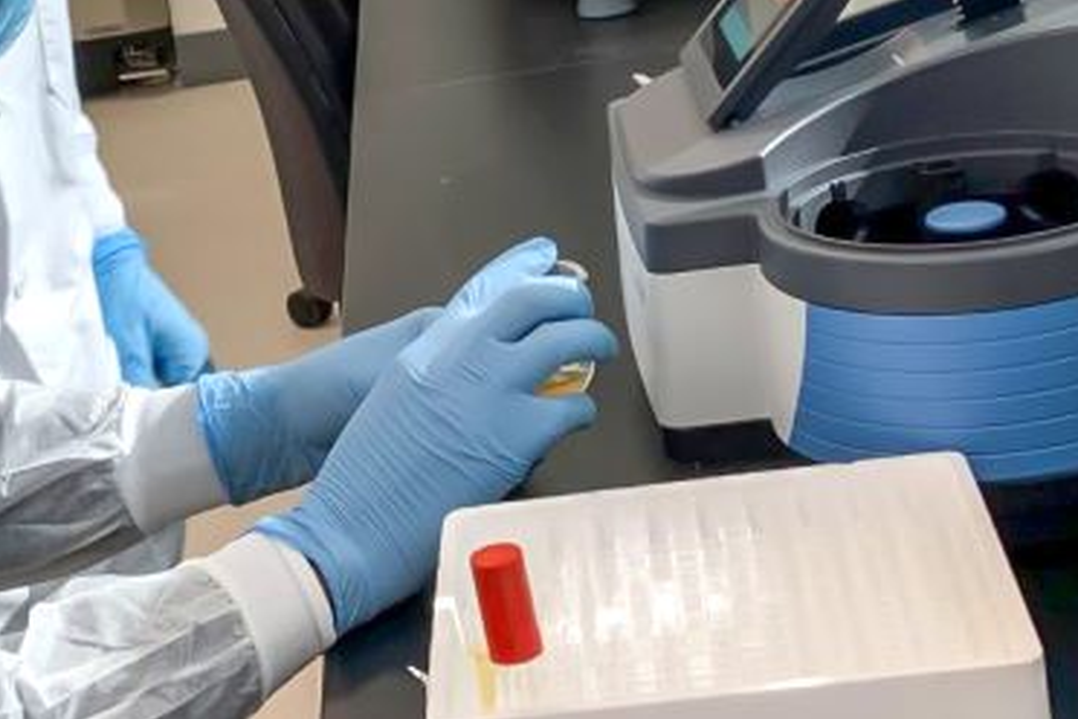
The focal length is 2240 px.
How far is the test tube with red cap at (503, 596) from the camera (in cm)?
72.9
